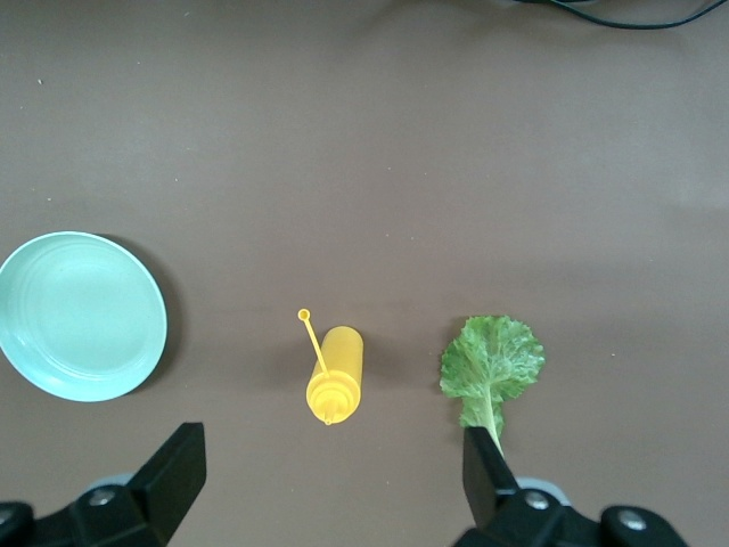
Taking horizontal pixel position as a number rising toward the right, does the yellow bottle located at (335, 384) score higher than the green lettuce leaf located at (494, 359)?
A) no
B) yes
A

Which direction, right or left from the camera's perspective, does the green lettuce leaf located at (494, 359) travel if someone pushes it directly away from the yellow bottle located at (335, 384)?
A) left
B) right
B

